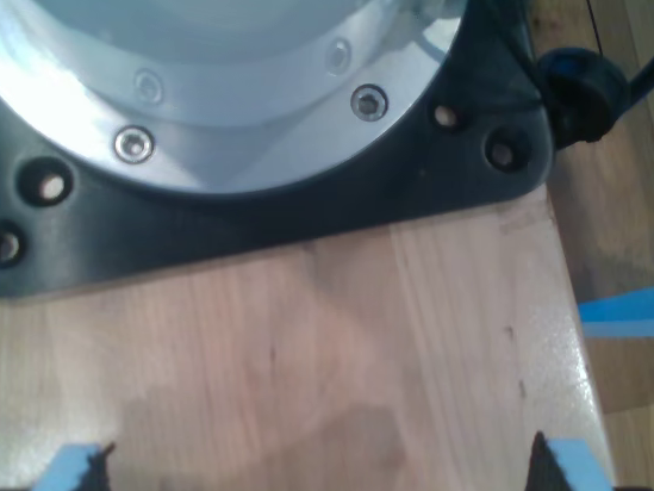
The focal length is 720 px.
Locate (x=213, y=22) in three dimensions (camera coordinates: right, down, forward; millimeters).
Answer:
(-14, -28, 92)

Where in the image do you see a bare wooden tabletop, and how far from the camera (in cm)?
(349, 366), 18.2 cm

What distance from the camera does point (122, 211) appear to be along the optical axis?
165mm

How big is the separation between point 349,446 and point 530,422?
0.047 m

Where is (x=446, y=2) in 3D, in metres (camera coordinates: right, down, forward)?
(0.024, -0.048, 0.147)

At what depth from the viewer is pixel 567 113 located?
0.193 metres

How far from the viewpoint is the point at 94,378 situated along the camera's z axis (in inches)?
6.92

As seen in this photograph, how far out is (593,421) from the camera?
0.615ft

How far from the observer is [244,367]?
0.180m

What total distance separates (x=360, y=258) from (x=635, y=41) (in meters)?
1.049

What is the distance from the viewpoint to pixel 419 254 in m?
0.187

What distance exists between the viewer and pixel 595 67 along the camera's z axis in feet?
0.620

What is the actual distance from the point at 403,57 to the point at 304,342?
0.250ft

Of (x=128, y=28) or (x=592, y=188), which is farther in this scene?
(x=592, y=188)

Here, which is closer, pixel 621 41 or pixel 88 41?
pixel 88 41

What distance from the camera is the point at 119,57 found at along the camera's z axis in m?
0.104

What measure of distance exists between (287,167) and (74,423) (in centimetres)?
8.0

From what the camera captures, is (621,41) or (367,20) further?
(621,41)
